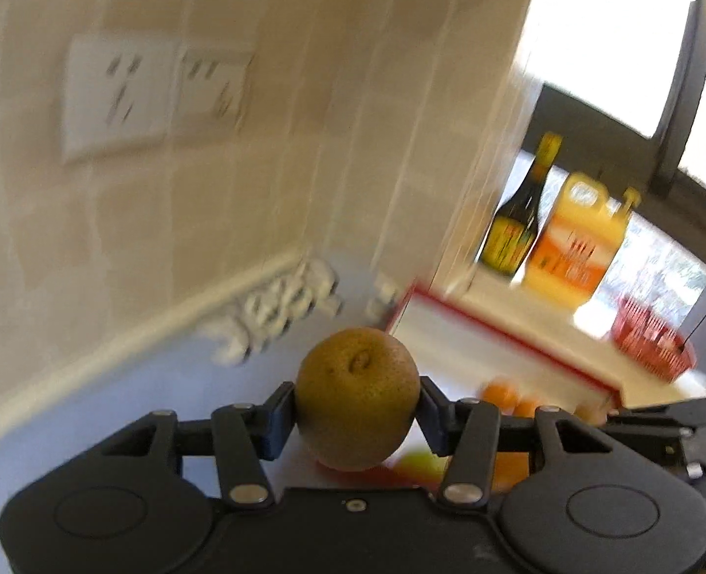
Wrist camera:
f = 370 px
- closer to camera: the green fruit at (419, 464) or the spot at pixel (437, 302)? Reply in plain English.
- The green fruit at (419, 464) is in front.
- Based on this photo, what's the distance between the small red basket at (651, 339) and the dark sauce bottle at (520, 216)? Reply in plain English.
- approx 330 mm
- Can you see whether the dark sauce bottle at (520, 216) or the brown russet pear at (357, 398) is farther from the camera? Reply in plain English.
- The dark sauce bottle is the more distant one.
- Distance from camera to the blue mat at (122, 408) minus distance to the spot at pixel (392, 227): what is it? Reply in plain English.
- Depth difference is -177 mm.
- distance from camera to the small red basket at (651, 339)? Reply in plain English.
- It's roughly 482 mm from the lens.
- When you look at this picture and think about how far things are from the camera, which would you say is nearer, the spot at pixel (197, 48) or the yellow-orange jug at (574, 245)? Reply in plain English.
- The spot at pixel (197, 48) is closest.
